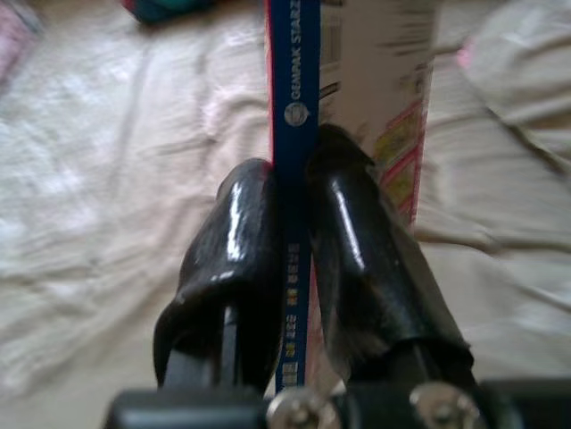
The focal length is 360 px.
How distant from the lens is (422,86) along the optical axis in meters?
0.16

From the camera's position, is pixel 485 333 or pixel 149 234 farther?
pixel 149 234

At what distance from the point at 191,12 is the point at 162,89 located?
1.092 feet

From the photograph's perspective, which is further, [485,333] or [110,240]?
[110,240]

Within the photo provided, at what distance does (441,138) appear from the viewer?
46.5 cm

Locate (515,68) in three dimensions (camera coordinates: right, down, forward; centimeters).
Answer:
(27.1, -16.7, 40.7)

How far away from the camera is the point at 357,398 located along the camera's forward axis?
56mm

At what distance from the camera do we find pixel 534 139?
39.2 centimetres

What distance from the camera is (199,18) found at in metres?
0.89

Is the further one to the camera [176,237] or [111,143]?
[111,143]

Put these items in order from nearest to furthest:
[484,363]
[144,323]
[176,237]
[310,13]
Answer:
1. [310,13]
2. [484,363]
3. [144,323]
4. [176,237]

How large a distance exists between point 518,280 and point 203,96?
0.56 meters

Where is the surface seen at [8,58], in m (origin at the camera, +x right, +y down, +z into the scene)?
(-0.671, -0.376, 0.863)

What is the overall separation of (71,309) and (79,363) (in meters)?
0.07

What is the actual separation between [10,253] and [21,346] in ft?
0.53

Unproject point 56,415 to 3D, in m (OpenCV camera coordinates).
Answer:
(-0.206, 0.185, 0.322)

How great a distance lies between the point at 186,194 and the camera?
0.49m

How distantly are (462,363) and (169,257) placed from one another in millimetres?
389

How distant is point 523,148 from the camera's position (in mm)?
419

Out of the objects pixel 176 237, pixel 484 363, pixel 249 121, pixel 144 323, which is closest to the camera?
pixel 484 363

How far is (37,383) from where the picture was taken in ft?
1.13

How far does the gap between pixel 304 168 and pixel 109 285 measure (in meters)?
0.40

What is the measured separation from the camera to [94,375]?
1.117ft
